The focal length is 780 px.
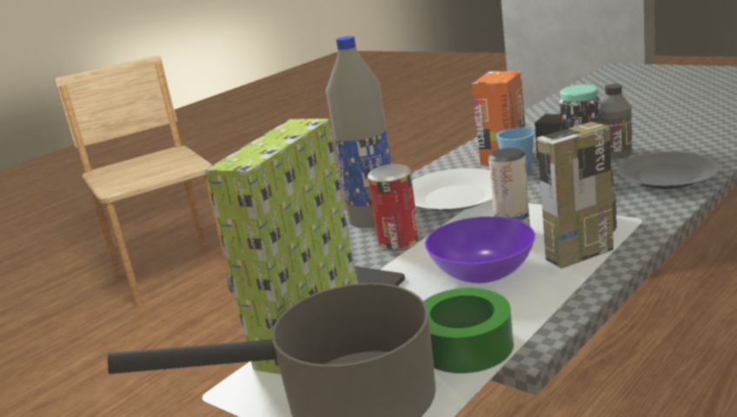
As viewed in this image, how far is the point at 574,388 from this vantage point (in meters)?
2.139

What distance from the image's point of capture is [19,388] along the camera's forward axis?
2.567 meters

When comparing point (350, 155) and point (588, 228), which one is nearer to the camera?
point (588, 228)

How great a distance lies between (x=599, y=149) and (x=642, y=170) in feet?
1.155

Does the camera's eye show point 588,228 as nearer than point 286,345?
No

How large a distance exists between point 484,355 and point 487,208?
1.531 ft

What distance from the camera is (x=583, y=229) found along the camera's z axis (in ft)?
3.506

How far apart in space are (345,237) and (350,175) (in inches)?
10.49

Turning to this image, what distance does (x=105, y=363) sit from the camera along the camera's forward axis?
8.649 feet

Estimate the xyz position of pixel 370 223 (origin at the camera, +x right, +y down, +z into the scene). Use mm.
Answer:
(4, 25, 1302)

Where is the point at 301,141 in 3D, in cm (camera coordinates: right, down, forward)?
(-8.0, -8.0, 92.0)

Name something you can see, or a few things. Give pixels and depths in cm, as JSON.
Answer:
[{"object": "plate", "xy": [668, 169], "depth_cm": 133.8}, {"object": "bowl", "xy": [481, 248], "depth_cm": 114.2}, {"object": "box", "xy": [282, 223], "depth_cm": 89.0}]

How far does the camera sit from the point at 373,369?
766 mm

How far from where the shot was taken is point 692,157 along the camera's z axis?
1.342 m

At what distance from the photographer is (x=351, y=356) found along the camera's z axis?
940mm

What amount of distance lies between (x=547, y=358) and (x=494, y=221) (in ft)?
0.976

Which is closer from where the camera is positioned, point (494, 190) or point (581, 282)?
point (581, 282)

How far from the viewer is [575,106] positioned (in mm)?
1378
